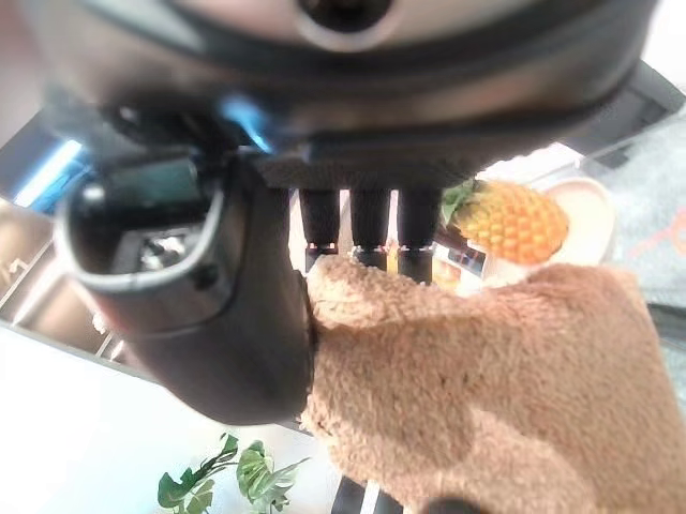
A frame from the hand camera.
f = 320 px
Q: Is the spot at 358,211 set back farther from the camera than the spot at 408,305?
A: yes
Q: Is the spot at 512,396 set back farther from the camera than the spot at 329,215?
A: no
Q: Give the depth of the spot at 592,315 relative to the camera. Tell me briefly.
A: The scene depth at the spot at 592,315 is 0.090 m.
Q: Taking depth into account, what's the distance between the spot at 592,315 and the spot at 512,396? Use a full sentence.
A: A straight line from the spot at 592,315 to the spot at 512,396 would be 0.032 m long.
